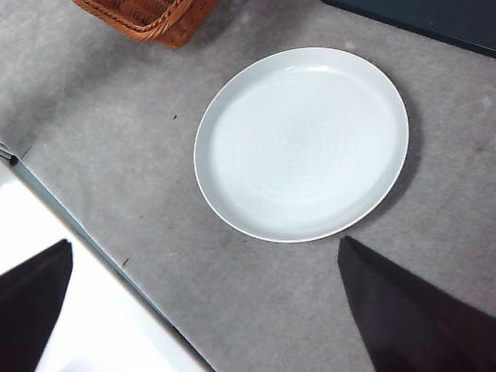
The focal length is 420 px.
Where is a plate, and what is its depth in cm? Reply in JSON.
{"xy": [302, 145], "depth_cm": 37.2}
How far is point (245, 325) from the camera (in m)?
0.331
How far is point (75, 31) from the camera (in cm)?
59.9
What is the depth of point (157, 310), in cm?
37.5
